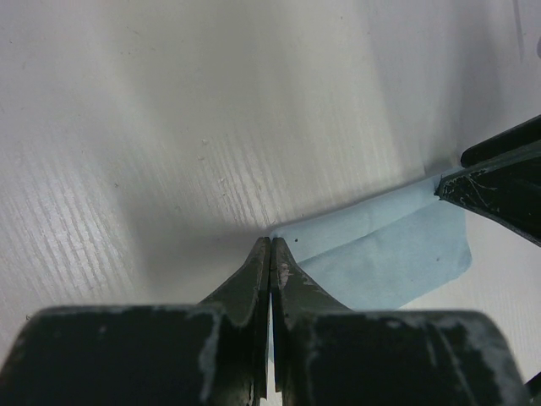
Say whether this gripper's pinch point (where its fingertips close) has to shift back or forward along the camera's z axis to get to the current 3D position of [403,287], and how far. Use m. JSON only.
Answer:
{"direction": "forward", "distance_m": 0.035}

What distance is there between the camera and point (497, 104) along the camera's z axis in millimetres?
195

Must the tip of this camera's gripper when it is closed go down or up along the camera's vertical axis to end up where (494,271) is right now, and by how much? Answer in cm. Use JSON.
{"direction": "down", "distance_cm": 2.5}

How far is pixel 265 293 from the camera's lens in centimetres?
8.9

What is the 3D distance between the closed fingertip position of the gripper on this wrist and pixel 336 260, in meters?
0.039

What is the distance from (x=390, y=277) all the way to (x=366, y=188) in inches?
2.06

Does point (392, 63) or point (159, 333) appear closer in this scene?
point (159, 333)

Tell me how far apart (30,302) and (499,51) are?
26.4cm

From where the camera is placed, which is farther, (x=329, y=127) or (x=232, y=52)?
(x=329, y=127)

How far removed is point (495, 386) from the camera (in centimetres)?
2.9

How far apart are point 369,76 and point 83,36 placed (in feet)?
0.406

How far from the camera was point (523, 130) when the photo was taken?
15.9 cm

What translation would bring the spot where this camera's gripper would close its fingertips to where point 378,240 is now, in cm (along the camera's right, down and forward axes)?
(5.7, 0.1, 2.5)

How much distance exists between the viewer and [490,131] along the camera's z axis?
0.642 feet

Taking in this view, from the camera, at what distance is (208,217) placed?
0.141 m

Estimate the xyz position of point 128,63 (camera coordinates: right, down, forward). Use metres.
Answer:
(-0.056, -0.052, 0.123)

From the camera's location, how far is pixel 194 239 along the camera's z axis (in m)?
0.140

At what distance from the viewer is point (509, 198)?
0.146m

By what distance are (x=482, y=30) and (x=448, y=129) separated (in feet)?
0.196

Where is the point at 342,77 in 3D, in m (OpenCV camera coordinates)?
(0.032, -0.059, 0.156)

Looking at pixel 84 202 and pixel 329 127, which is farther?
pixel 329 127

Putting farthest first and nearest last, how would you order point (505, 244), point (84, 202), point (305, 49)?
point (505, 244) > point (305, 49) > point (84, 202)

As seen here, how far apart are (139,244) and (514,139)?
0.183 meters

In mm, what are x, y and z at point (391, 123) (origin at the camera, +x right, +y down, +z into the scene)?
(60, -40, 169)

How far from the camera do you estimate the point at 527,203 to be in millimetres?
142

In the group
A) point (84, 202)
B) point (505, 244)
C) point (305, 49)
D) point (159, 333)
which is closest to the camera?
point (159, 333)

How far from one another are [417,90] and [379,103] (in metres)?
0.026
